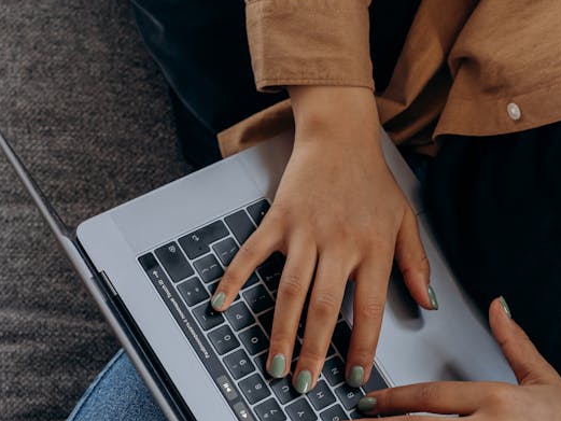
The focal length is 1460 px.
The segment joining the laptop keyboard at (305, 419) and the shirt cuff at (310, 41) has a length of 25.6 cm.
Along the camera's viewing axis, the laptop keyboard is 91.3 cm out.
The range from the camera to point (505, 285) is 98.3 cm.
Comparing the shirt cuff at (310, 41) and point (108, 46), the smaller distance from the camera belongs to the shirt cuff at (310, 41).
As the crow flies, point (505, 285) to point (476, 134) is 10.5 cm.
A string stretched from point (108, 46) to point (387, 261) would measure 35.5 cm.
The z-distance from the camera to point (387, 261) is 95.0 cm.
